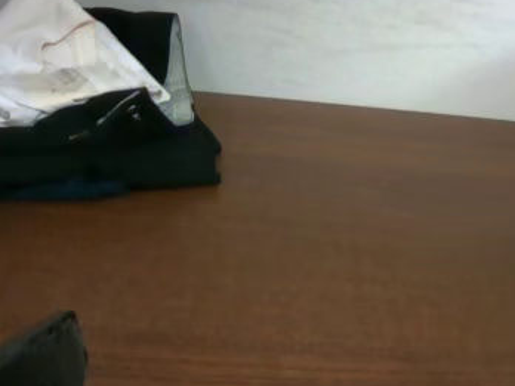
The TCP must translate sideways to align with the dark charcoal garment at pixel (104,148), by 0.183 m to the left.
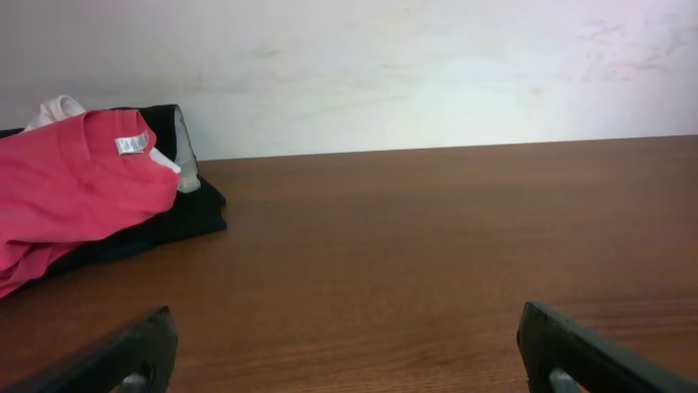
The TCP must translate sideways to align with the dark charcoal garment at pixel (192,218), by 0.189 m to the left.
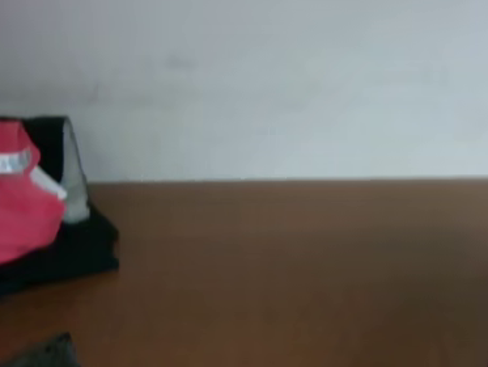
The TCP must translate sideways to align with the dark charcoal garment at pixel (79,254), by 0.208 m to the left.
